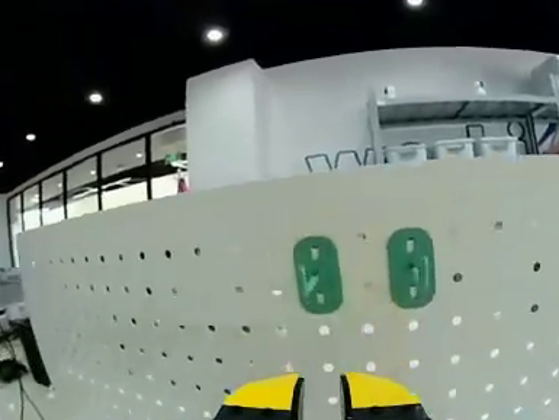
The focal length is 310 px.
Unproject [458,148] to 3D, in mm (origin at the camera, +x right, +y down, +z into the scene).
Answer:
(1178, -432, 1781)

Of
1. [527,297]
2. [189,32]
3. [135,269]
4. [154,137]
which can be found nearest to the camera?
[527,297]

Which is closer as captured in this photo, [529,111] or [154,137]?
[529,111]

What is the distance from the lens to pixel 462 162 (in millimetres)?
143

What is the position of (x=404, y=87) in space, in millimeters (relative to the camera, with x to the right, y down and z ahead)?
(1073, -1110, 2422)

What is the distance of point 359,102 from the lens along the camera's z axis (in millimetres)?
2542

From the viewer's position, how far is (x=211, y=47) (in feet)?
9.240

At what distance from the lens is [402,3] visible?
2.223 meters

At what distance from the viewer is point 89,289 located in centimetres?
23.6

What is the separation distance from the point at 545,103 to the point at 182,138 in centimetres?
376.4

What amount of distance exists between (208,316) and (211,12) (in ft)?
9.740

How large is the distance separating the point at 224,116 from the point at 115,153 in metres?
2.343

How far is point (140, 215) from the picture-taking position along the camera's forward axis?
0.687 ft

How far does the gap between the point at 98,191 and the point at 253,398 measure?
493.8cm

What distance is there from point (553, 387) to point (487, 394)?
0.186 ft

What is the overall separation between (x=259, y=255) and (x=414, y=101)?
6.784ft

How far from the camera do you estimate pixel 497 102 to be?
1.754 m

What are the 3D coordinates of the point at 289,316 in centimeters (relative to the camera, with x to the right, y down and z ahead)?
(0.5, 6.3, 17.5)

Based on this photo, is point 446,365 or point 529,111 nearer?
point 446,365

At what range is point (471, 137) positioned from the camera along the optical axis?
2225mm

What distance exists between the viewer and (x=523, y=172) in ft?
0.428

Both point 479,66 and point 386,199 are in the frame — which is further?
point 479,66

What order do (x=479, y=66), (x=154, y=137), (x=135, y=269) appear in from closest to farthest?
(x=135, y=269)
(x=479, y=66)
(x=154, y=137)
